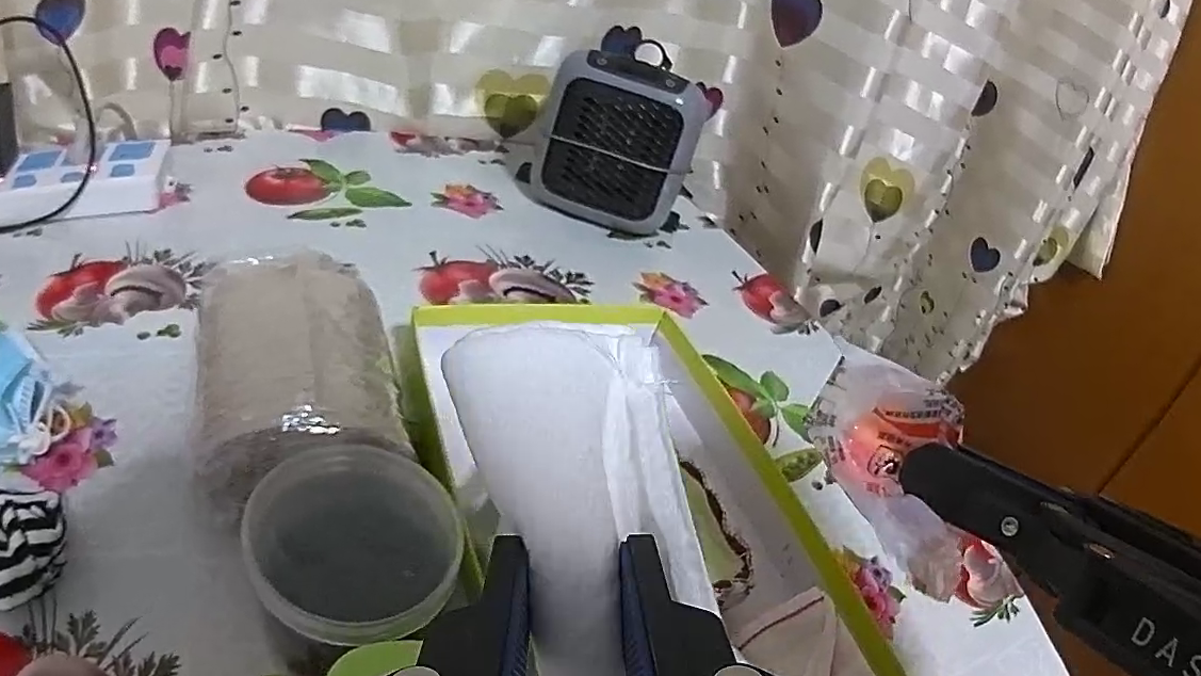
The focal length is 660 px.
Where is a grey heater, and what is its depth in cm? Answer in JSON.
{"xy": [618, 143], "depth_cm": 47.1}
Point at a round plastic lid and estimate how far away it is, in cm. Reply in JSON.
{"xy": [352, 543], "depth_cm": 18.9}
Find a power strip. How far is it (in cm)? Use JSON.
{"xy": [27, 186], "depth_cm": 33.3}
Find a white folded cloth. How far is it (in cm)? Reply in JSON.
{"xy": [560, 431], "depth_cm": 12.7}
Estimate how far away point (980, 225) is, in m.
0.774
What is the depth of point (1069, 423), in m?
0.783
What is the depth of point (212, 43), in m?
0.430
